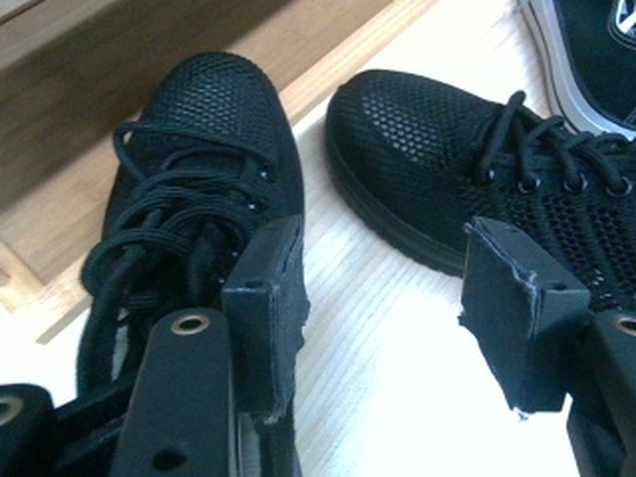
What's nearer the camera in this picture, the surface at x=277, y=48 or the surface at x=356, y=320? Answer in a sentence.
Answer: Comparing how far the surface at x=277, y=48 and the surface at x=356, y=320 are from the camera, the nearer is the surface at x=356, y=320.
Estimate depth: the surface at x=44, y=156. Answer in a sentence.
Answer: Seen from the camera, the surface at x=44, y=156 lies at a depth of 27.2 cm.
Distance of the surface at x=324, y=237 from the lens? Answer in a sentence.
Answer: The z-distance from the camera to the surface at x=324, y=237 is 25.6 cm.
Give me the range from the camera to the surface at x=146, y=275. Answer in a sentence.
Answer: Judging by eye, the surface at x=146, y=275 is 12.3 cm from the camera.
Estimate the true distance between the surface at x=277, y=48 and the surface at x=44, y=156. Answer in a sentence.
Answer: From the surface at x=277, y=48 to the surface at x=44, y=156 it is 16.6 cm.
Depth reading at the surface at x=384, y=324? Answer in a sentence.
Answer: The range from the camera to the surface at x=384, y=324 is 23.5 cm.
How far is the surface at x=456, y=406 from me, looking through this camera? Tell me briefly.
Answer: The camera depth at the surface at x=456, y=406 is 21.7 cm.
